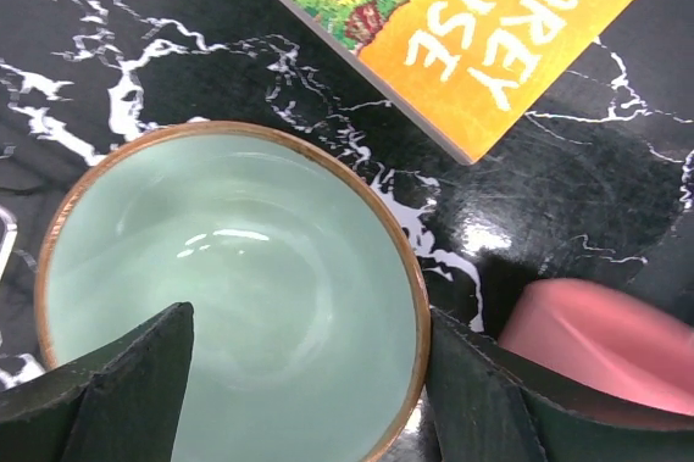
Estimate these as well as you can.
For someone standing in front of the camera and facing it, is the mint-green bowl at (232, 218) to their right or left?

Right.

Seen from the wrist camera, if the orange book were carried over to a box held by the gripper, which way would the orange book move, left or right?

Left.

